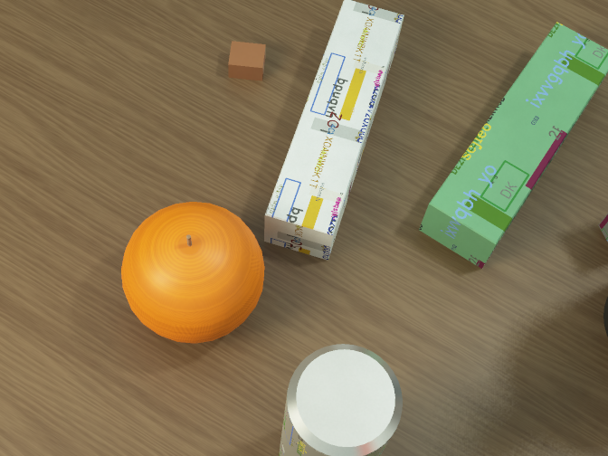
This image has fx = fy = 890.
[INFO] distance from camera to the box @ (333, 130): 576 mm
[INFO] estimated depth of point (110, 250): 573 mm
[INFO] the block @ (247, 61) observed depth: 625 mm
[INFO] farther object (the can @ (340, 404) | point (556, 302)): point (556, 302)
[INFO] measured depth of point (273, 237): 571 mm
